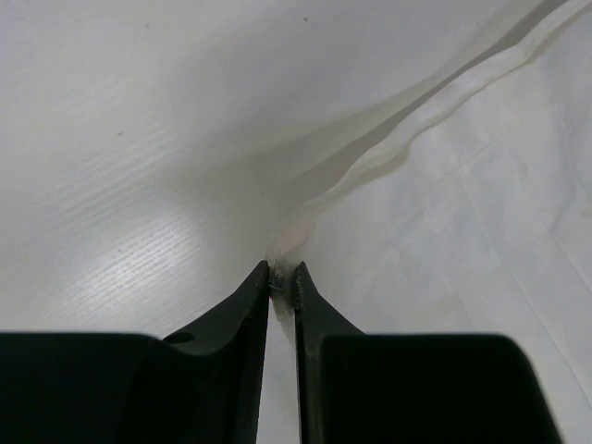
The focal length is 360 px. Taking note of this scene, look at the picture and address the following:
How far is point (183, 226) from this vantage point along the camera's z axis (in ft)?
0.720

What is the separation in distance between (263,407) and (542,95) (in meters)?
0.259

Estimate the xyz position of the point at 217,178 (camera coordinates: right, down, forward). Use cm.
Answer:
(-4.7, -2.8, 21.9)

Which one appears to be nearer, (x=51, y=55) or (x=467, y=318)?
(x=51, y=55)

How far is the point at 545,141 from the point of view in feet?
0.783

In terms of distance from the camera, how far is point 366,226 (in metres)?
0.232

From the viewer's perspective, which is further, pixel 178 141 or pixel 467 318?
pixel 467 318

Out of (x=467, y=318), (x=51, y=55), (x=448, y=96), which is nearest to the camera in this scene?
(x=51, y=55)

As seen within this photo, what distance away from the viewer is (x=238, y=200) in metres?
0.223

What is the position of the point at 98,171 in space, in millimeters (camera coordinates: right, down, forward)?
(-113, -31, 206)

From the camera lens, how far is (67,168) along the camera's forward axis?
0.667 feet

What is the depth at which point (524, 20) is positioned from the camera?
0.237 meters

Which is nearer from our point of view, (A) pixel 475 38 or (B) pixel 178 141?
(B) pixel 178 141

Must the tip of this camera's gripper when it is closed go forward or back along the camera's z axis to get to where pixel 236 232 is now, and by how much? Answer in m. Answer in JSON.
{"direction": "forward", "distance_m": 0.076}

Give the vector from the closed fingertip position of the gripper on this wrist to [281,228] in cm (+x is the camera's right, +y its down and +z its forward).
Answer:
(-0.3, -1.4, 7.9)

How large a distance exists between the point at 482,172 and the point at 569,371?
16.7cm

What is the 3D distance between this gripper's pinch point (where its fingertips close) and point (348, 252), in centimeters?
9.1

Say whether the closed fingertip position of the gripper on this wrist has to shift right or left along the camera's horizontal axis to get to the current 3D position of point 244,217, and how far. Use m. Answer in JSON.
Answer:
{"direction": "left", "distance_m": 0.026}

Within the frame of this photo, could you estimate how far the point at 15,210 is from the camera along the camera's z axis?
0.662 ft

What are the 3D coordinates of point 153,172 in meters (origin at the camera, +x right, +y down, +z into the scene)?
(-0.083, -0.031, 0.212)

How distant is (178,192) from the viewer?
21.6cm

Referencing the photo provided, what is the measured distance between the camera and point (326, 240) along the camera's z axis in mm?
230

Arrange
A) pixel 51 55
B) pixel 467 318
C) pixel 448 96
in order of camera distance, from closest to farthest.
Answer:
pixel 51 55 < pixel 448 96 < pixel 467 318

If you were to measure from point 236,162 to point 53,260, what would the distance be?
121mm

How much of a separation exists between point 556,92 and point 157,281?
284 millimetres

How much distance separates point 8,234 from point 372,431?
0.242 meters

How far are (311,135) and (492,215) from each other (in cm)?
13.4
